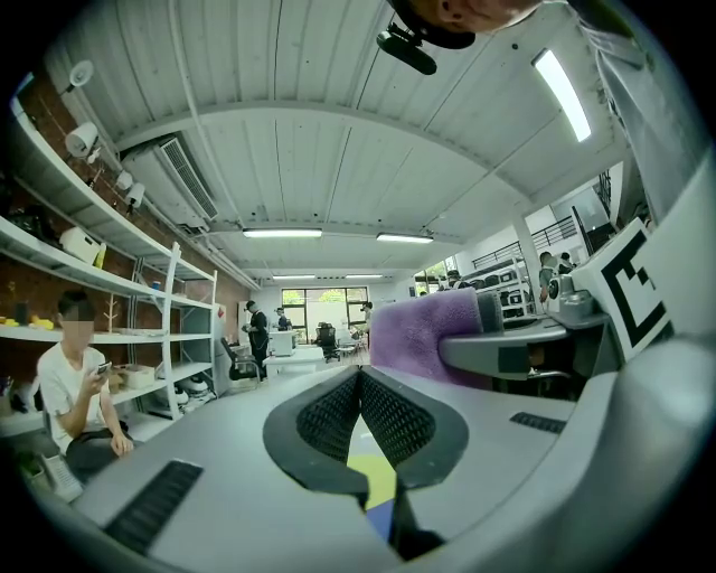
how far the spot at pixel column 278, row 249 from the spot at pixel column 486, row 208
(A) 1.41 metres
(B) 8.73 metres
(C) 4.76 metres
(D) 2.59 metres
(C) 4.76 metres
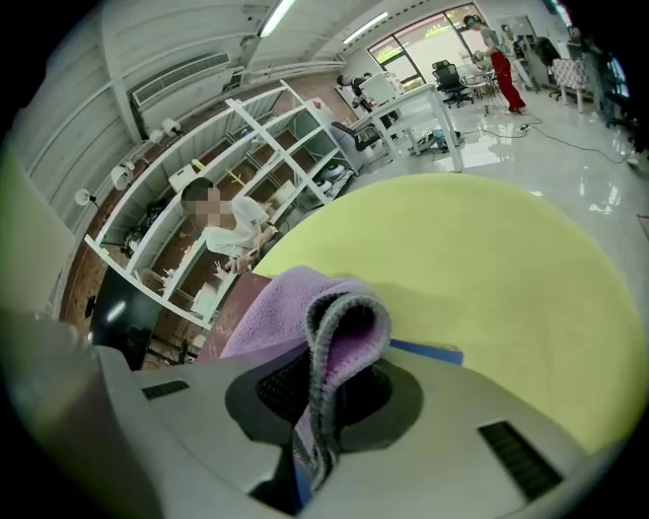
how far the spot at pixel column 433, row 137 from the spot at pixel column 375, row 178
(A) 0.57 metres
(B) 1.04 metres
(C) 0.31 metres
(B) 1.04 metres
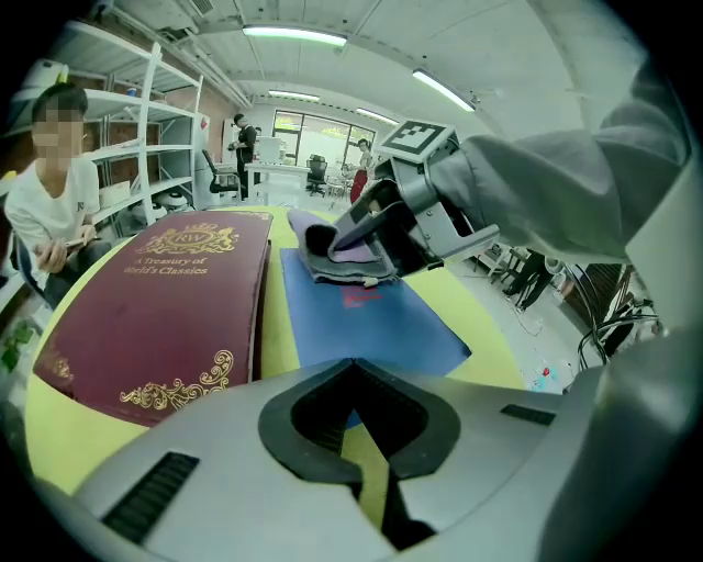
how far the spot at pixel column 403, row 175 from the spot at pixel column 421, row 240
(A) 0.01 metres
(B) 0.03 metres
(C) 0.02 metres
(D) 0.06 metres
(D) 0.06 metres
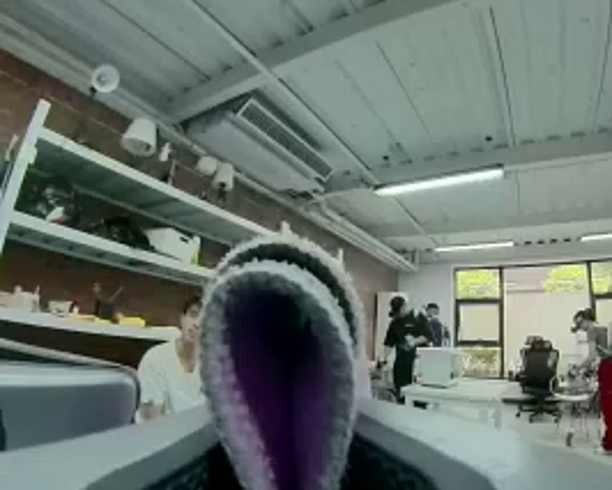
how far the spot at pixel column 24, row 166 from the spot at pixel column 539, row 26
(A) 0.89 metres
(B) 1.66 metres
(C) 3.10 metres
(C) 3.10 metres
